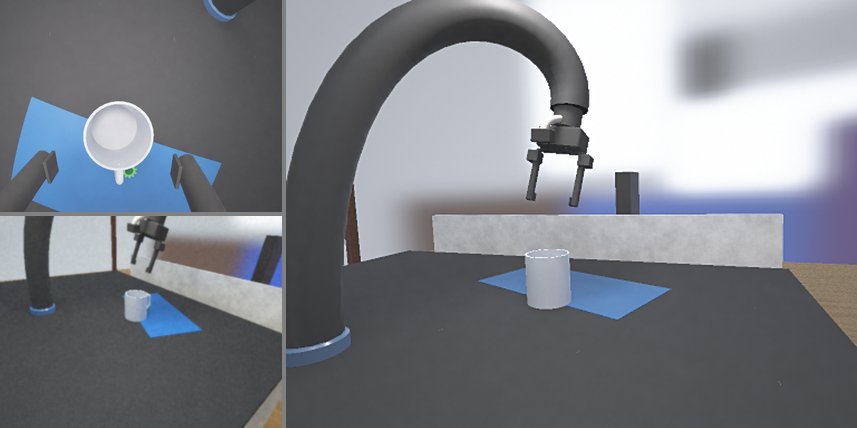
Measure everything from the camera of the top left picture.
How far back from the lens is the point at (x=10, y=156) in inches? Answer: 10.0 inches from the camera.
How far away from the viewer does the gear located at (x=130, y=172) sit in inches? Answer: The depth is 11.5 inches.
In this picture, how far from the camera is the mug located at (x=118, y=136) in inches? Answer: 11.6 inches, roughly.
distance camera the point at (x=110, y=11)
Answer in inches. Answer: About 11.7 inches.
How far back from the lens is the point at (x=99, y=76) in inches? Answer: Around 11.5 inches.
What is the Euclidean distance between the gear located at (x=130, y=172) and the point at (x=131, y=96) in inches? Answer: 5.3 inches
